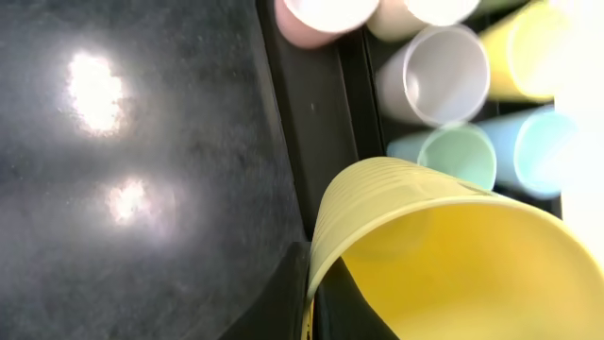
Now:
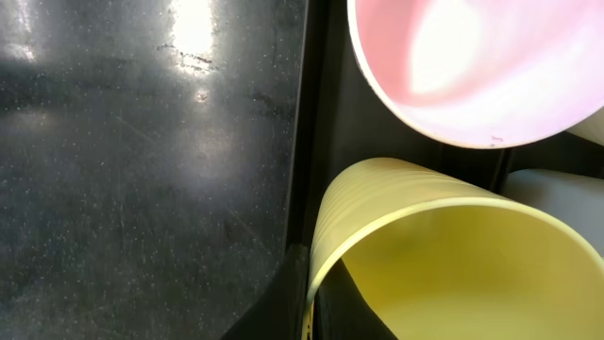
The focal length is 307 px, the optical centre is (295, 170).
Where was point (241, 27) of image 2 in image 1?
[214, 44]
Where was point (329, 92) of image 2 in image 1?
[273, 64]
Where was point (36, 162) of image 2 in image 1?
[101, 161]
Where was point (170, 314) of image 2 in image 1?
[217, 241]
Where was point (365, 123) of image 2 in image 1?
[297, 76]
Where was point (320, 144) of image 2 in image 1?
[277, 93]
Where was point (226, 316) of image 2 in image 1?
[254, 228]
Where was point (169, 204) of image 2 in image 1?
[198, 161]
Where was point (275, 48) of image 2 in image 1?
[236, 50]
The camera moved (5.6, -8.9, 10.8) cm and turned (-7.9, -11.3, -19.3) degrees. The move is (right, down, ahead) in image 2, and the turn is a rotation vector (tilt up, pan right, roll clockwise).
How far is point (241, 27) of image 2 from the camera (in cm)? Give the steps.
In image 1: (214, 44)
Lens distortion: small
Corrected for the turn = (214, 44) rotated by (7.9, 11.3, 19.3) degrees = (327, -16)
Disparity in x = 327 − 241 = 86 px
Pixels from centre = 327 − 295 = 32 px
Depth = (focal length × move right − pixels from centre × move ahead) / disparity = (307 × 5.6 − 32 × 10.8) / 86 = (1719.2 − 345.6) / 86 = 1373.6 / 86 = 16.0 cm
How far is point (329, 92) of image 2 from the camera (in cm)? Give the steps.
In image 1: (273, 64)
Lens distortion: small
Corrected for the turn = (273, 64) rotated by (7.9, 11.3, 19.3) degrees = (380, 21)
Disparity in y = 21 − 92 = -71 px
Pixels from centre = 21 − 170 = -149 px
Depth = (focal length × move down − pixels from centre × move ahead) / disparity = (307 × (-8.9) − (-149) × 10.8) / (-71) = (-2732.3 − (-1609.2)) / (-71) = -1123.1 / (-71) = 15.8 cm
